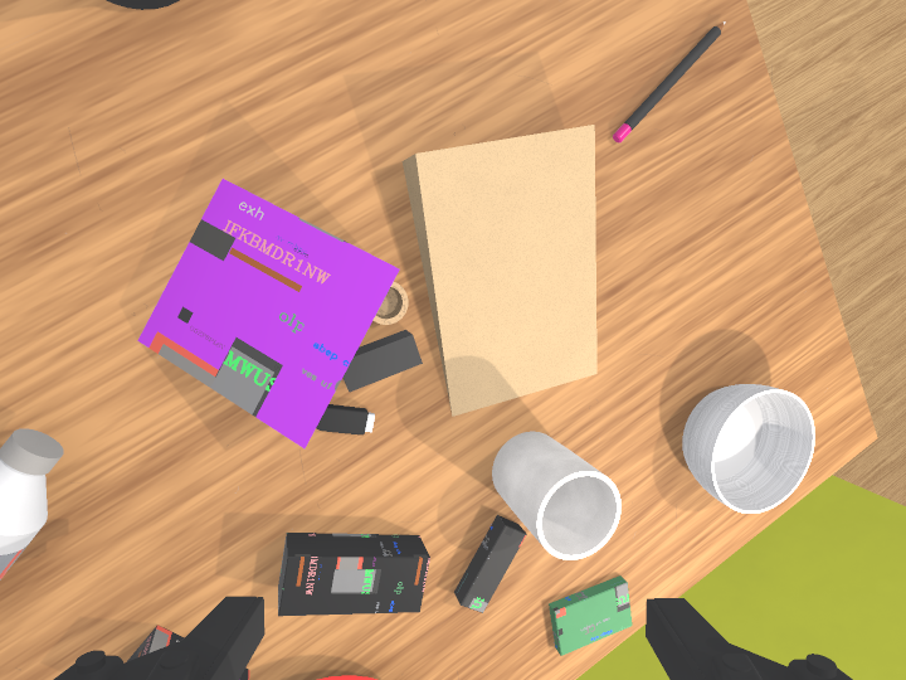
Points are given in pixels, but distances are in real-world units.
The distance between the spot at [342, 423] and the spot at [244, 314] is 4.5 inches.
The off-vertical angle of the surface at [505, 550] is 90 deg.
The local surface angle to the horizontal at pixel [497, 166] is 11 deg.
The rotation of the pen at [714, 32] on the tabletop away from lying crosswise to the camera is 45 deg.
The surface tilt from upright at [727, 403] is 3 deg.
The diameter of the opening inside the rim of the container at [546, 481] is 2.5 inches.
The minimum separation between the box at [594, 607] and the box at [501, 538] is 2.9 inches.
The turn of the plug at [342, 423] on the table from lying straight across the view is 12 deg.
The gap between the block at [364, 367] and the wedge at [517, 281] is 0.8 inches.
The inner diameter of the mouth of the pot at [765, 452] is 4.5 inches.
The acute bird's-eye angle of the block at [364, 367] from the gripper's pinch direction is 18 deg.
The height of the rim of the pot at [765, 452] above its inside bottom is 1.9 inches.
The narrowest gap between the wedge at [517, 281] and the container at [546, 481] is 1.3 inches.
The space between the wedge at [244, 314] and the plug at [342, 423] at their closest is 0.4 inches.
